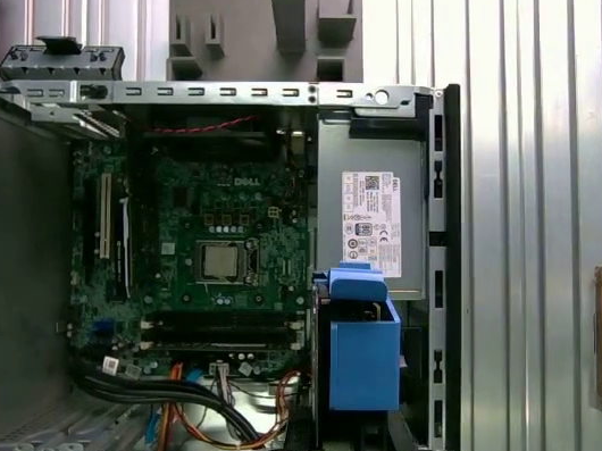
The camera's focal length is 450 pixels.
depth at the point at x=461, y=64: 49.8 centimeters
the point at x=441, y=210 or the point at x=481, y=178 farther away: The point at x=481, y=178
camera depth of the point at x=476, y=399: 46.9 centimeters
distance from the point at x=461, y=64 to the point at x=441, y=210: 26.0 centimeters
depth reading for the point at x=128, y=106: 32.8 centimeters
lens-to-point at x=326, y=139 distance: 33.2 centimeters
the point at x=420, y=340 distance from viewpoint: 31.7 centimeters
